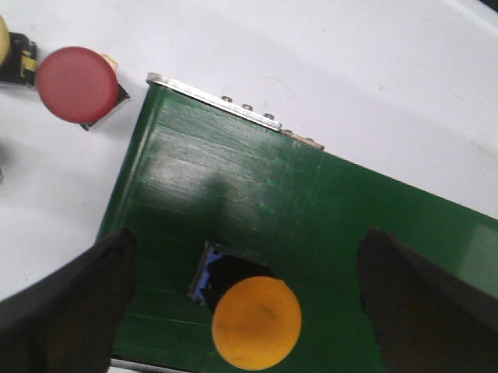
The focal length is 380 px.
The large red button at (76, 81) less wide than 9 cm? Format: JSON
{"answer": true}
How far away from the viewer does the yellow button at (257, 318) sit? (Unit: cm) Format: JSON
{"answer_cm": 14.8}
